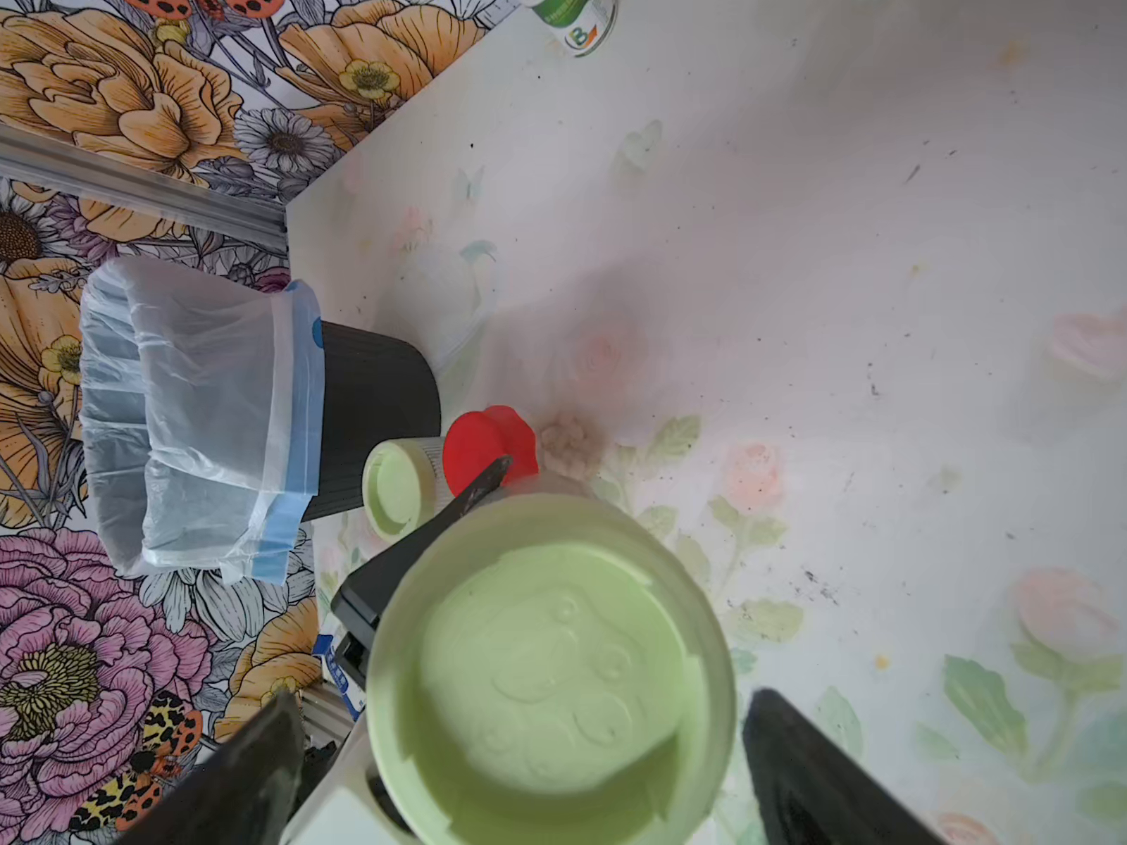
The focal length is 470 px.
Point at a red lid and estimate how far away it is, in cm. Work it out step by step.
Pixel: (490, 432)
Edge pixels: (443, 457), (535, 437)
Span in pixels = √((535 − 443)² + (457 − 437)²) = 94 px
Actual span ≈ 7.0 cm
Depth = focal length × actual span / span in pixels = 470 × 7.0 / 94 = 35.0 cm
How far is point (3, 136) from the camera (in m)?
0.543
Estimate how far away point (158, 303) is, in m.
0.326
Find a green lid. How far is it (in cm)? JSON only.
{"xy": [396, 477], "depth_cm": 38.4}
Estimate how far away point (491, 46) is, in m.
0.470
